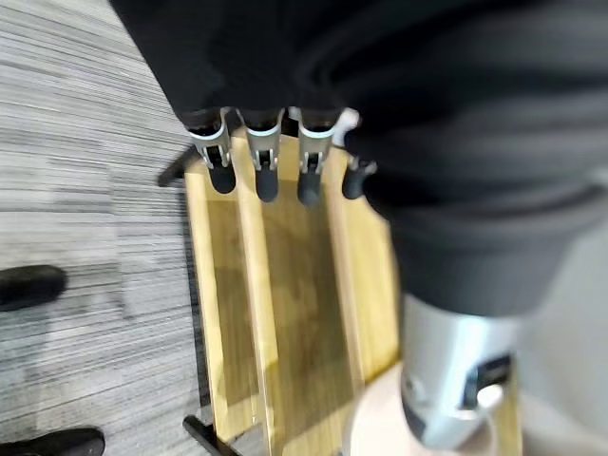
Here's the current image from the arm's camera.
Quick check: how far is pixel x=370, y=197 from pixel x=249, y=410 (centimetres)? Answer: 64.5 centimetres
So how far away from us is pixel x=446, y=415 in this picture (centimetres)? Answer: 11.5 centimetres
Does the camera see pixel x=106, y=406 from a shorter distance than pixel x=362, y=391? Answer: no
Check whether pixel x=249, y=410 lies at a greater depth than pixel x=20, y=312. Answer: yes
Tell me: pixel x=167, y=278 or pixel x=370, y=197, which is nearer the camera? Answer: pixel x=370, y=197
